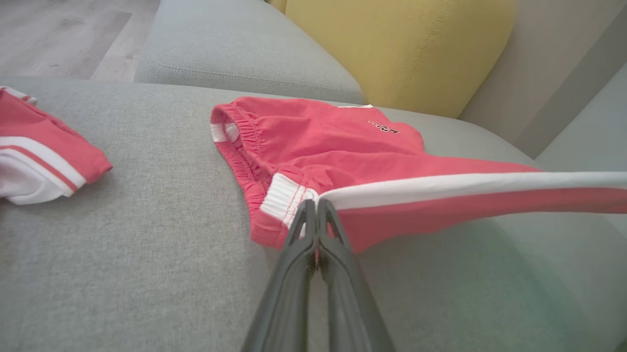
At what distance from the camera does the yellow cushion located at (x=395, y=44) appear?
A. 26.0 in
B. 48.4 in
A
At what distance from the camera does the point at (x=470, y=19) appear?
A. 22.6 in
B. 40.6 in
A
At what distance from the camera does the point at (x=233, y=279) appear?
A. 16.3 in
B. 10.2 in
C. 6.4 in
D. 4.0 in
C
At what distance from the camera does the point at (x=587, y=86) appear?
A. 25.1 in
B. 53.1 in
A
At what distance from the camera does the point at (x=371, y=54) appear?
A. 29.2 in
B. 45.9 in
A
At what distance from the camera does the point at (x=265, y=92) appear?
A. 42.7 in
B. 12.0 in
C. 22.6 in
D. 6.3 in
C
